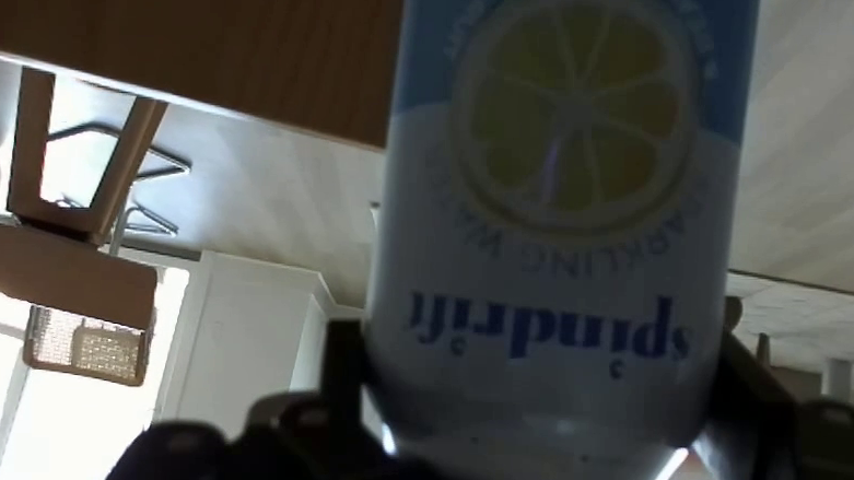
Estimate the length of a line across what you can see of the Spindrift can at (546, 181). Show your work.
True size ≈ 5.6 cm
Opposite edges: (386, 162), (732, 203)
Apparent size = √((732 − 386)² + (203 − 162)²) = 348 px
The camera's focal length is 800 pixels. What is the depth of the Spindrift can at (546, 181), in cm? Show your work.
Distance from the camera = focal length × true size ÷ apparent size = 800 × 5.6 ÷ 348 = 12.9 cm
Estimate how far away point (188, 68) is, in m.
0.32
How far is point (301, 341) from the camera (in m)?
4.75
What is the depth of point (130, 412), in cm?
467.5
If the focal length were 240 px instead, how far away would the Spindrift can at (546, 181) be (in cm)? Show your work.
Distance from the camera = focal length × true size ÷ apparent size = 240 × 5.6 ÷ 348 = 3.9 cm
